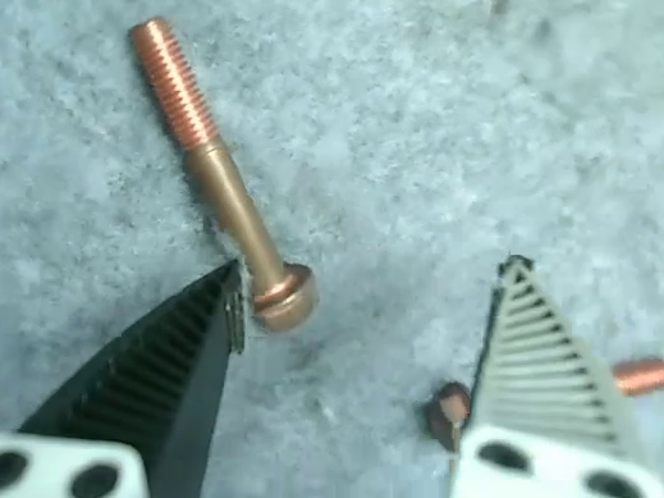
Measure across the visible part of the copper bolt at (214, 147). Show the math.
True span ≈ 7.5 cm
Opposite edges: (155, 19), (297, 324)
Apparent span = √((297 − 155)² + (324 − 19)²) = 336 px
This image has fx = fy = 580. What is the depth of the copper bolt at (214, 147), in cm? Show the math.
Depth = focal length × true span ÷ apparent span = 580 × 7.5 ÷ 336 = 12.9 cm
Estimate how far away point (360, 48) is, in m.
0.134
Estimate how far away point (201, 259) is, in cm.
14.1
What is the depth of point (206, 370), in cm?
10.6
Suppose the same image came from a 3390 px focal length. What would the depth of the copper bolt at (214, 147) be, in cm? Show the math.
Depth = focal length × true span ÷ apparent span = 3390 × 7.5 ÷ 336 = 75.7 cm
